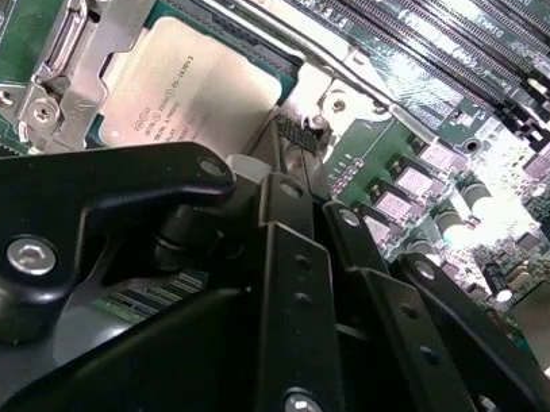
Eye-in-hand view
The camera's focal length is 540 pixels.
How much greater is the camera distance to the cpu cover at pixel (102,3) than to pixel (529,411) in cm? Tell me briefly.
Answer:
Around 4.0 cm, I think.
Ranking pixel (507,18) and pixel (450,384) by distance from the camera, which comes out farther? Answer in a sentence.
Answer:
Pixel (507,18) is deeper.
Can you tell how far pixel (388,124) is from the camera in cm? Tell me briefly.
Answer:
Depth: 15.8 cm.
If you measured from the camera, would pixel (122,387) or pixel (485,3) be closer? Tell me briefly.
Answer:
Looks like pixel (122,387).
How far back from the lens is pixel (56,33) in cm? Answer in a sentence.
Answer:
Pixel (56,33) sits about 13.5 cm away.
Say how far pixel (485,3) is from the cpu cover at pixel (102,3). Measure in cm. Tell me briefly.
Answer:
approx 9.9 cm
